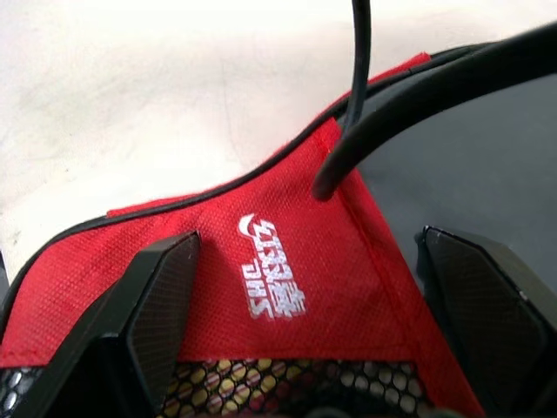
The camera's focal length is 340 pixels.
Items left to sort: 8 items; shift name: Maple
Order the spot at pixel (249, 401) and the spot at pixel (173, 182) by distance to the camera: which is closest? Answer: spot at pixel (249, 401)
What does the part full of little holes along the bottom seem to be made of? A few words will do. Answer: Dark mesh netting
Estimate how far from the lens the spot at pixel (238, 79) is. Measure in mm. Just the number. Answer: 163
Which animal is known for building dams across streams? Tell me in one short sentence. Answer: Beavers are known for building dams across streams.
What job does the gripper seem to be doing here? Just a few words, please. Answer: Handling a red and black bag
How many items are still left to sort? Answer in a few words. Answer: 8 items
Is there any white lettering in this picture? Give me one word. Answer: Yes
